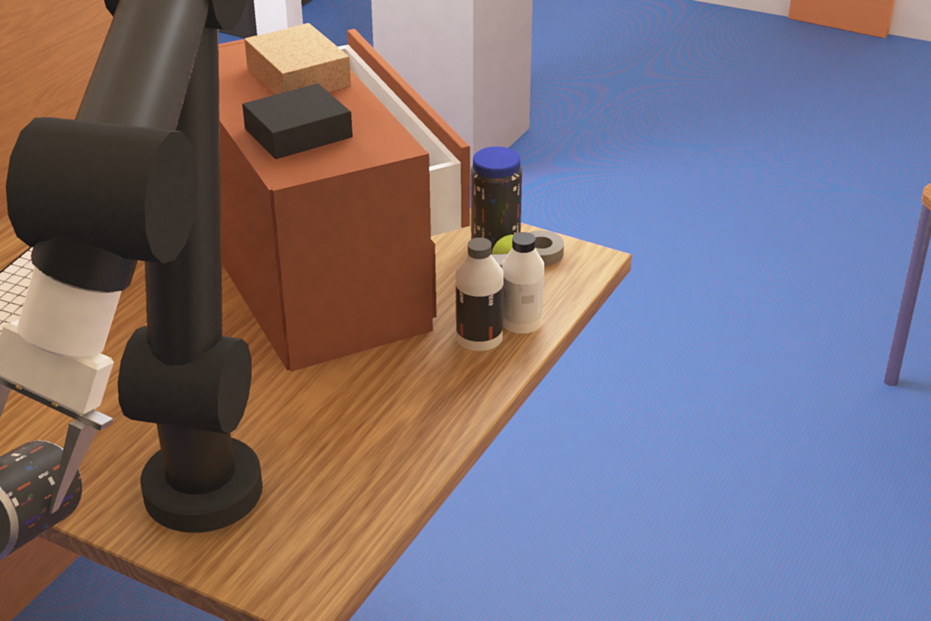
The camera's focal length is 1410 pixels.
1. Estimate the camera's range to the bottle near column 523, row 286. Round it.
Approx. 6ft.
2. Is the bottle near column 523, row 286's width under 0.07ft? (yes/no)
No.
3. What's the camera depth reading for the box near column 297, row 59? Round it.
Approx. 6ft.
